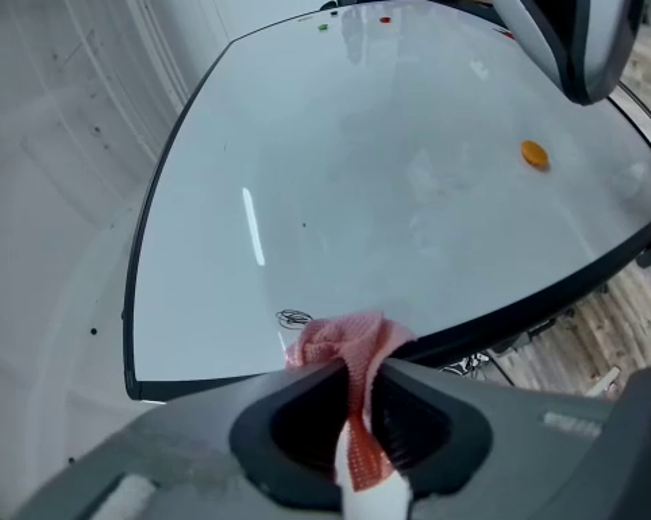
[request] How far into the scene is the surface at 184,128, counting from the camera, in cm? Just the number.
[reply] 29.3
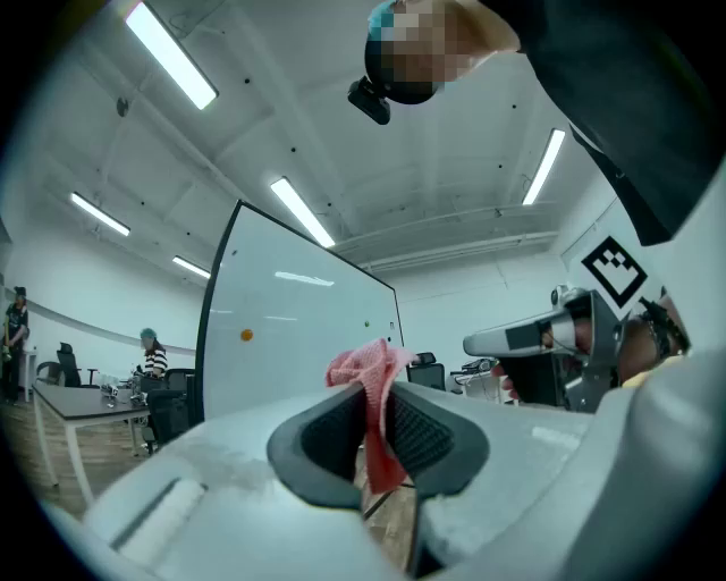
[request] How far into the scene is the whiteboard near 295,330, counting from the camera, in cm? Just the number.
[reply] 60.0
